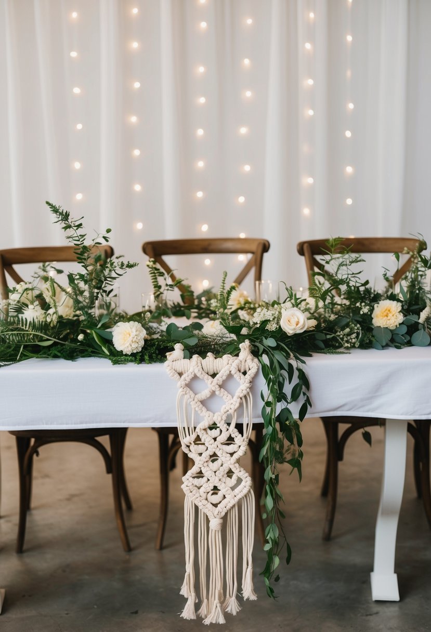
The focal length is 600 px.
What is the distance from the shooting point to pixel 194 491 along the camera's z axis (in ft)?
4.91

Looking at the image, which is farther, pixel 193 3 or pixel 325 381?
pixel 193 3

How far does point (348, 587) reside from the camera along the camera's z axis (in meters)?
1.88

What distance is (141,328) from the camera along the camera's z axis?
1536mm

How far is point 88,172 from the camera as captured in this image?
3723 millimetres

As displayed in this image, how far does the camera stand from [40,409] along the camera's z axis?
1.48 meters

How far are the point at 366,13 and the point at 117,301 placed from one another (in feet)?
9.92

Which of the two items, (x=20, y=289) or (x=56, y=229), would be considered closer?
(x=20, y=289)

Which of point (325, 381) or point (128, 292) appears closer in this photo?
point (325, 381)

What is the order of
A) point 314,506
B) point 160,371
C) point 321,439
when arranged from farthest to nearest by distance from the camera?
1. point 321,439
2. point 314,506
3. point 160,371

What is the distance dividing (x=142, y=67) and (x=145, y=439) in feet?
7.27

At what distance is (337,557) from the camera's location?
206cm

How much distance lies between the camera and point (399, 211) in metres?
3.86

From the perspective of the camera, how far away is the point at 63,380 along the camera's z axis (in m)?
1.47

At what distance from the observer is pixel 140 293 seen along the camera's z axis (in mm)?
3738

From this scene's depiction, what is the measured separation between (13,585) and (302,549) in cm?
98

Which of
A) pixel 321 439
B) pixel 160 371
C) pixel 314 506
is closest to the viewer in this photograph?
pixel 160 371

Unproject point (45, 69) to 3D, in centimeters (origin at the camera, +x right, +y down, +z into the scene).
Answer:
(-102, -148, 359)

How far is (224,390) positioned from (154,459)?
1666 millimetres

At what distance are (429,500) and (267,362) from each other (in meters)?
1.13

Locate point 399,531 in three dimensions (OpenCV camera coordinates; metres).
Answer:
(0.68, 0.80, 2.22)

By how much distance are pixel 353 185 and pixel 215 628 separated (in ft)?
9.69

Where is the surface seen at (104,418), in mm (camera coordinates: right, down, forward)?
(-276, 256, 1494)
